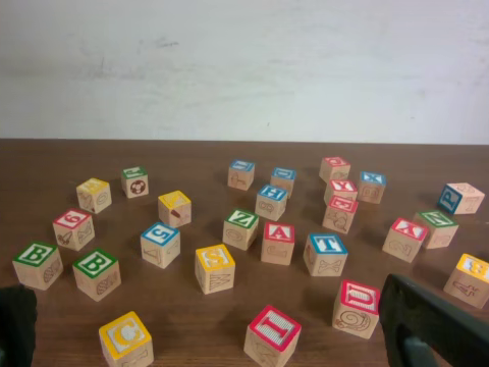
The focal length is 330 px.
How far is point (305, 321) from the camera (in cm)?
28.6
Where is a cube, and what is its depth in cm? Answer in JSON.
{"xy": [37, 261], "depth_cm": 30.2}
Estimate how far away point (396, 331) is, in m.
0.085
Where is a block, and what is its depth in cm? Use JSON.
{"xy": [474, 280], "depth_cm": 29.6}
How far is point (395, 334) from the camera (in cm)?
8.5
